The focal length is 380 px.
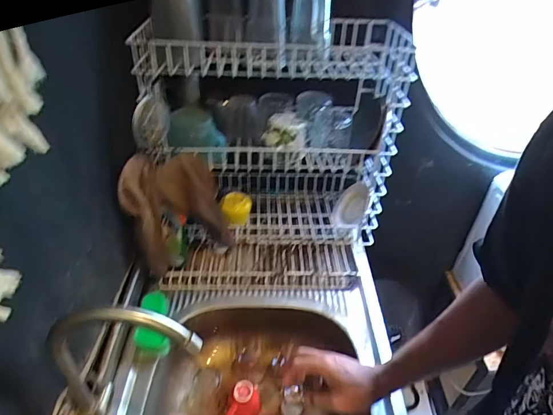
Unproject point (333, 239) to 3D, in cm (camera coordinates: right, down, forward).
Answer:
(13.4, 7.6, 90.5)

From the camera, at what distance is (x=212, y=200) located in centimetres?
76.9

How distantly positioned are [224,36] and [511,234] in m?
0.574

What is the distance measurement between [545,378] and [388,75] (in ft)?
1.945

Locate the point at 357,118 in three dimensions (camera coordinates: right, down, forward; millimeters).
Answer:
(181, -199, 862)

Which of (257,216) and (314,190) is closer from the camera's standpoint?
(257,216)

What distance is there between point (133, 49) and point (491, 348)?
66.1 cm

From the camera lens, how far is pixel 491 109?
138.0 centimetres

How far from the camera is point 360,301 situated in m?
0.806

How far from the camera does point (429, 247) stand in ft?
3.950

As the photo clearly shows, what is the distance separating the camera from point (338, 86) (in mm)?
781

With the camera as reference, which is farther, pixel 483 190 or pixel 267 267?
pixel 483 190

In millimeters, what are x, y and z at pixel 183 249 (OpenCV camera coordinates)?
(-187, 84, 770)

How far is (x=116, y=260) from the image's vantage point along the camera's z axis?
0.667m

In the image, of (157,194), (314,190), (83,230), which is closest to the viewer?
(83,230)

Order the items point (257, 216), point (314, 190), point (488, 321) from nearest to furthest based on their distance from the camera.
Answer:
point (488, 321)
point (257, 216)
point (314, 190)

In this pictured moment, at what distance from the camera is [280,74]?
0.655 meters

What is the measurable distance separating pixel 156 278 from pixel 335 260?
39.2cm

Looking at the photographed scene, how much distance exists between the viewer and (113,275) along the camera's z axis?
2.132 ft

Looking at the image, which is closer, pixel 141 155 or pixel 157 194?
pixel 141 155

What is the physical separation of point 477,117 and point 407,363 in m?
1.180

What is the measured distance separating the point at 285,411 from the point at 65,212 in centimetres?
53.0

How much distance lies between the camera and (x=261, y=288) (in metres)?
0.805
